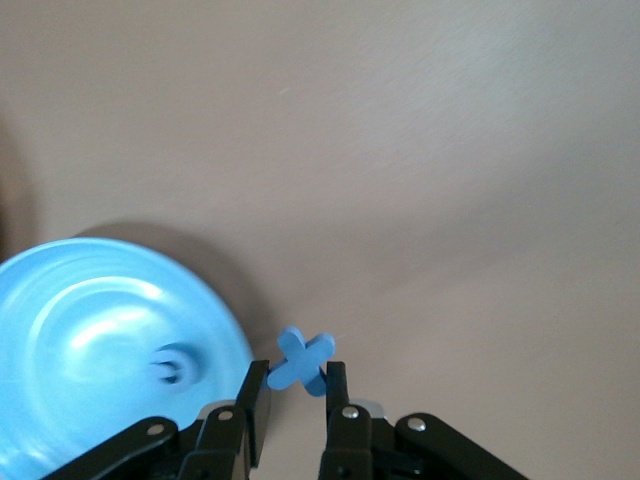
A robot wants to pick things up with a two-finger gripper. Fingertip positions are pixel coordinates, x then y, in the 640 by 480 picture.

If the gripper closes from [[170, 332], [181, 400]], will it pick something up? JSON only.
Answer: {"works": true}

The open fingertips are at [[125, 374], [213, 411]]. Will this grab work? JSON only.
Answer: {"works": false, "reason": "slips"}

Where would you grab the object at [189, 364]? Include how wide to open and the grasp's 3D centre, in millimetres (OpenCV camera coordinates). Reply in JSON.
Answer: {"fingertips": [[144, 341], [206, 392]], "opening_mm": 54, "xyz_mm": [-99, 85, 260]}

